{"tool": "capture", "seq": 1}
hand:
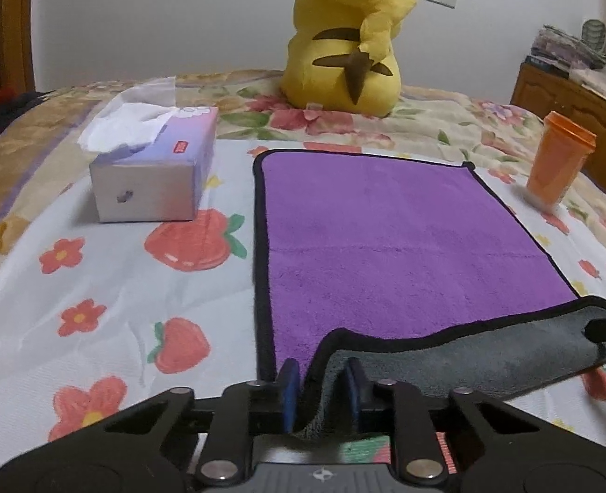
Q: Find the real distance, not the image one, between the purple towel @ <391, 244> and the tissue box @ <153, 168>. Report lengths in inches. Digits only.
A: 7.8
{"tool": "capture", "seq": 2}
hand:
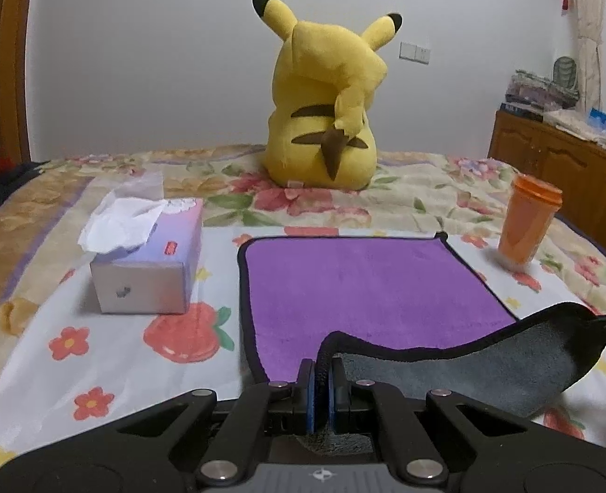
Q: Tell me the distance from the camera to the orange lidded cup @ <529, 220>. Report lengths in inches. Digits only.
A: 16.1
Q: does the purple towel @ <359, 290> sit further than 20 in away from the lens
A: Nope
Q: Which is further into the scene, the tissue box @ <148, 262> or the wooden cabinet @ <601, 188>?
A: wooden cabinet
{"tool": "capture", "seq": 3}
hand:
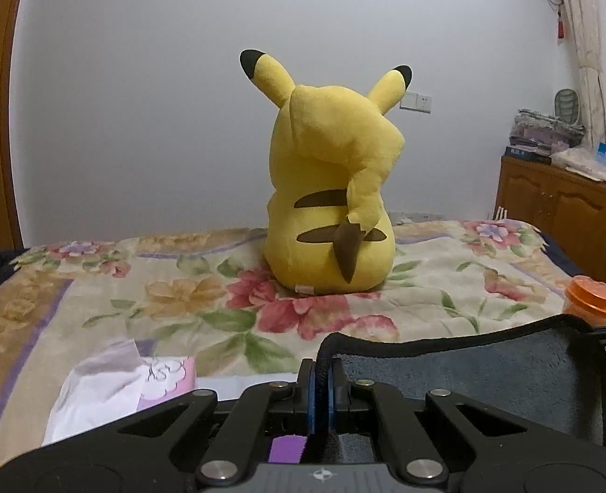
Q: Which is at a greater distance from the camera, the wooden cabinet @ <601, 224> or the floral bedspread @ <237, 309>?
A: wooden cabinet
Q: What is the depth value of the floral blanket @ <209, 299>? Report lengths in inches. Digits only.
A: 22.4
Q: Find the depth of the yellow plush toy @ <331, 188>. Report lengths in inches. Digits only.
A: 22.2
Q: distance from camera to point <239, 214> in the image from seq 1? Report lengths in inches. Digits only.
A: 11.6
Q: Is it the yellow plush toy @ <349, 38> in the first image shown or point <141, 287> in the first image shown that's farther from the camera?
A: yellow plush toy @ <349, 38> in the first image shown
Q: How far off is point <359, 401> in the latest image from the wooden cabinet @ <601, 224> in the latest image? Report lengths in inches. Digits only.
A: 62.0
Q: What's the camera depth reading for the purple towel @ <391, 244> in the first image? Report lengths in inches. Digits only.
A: 10.9
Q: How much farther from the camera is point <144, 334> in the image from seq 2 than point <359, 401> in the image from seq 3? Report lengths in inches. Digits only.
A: 6.9
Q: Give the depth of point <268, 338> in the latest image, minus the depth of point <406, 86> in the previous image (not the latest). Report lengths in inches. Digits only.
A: -45.2
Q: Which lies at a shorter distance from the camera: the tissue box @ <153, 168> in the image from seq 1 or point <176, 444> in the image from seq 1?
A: point <176, 444> in the image from seq 1
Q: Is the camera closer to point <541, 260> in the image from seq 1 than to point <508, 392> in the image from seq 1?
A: Nope
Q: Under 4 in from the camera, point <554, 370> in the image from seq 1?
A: Nope
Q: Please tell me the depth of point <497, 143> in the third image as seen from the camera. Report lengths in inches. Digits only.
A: 65.8
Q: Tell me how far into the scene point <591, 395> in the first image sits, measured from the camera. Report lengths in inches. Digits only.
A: 6.8
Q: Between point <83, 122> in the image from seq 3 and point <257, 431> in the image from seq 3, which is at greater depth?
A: point <83, 122> in the image from seq 3
